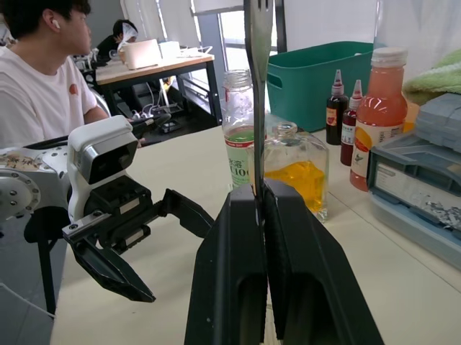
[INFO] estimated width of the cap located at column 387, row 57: 24 mm.
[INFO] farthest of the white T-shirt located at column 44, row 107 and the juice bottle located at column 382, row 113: The white T-shirt.
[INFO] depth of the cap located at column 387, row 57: 346 mm.
